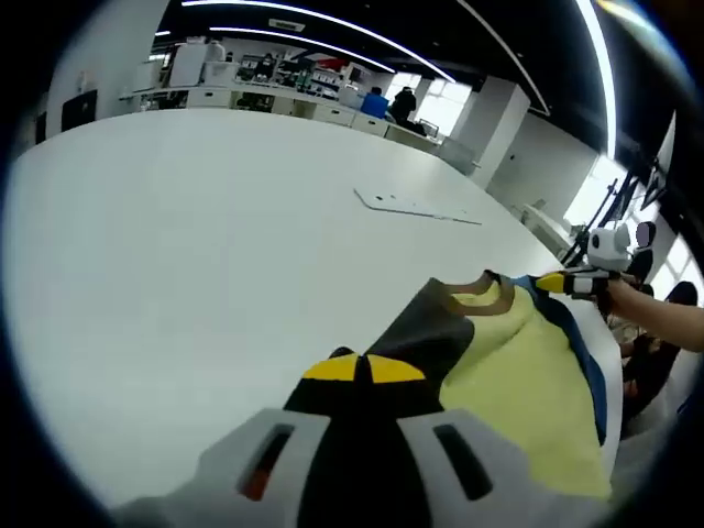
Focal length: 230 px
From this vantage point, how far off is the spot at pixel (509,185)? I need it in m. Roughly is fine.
3.90
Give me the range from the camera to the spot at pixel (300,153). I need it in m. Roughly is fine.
0.37
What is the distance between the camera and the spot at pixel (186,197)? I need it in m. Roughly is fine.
0.18
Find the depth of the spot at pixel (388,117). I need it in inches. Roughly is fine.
85
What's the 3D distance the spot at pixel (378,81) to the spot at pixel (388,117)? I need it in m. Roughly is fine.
5.17
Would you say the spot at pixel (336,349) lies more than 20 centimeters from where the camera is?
Nope
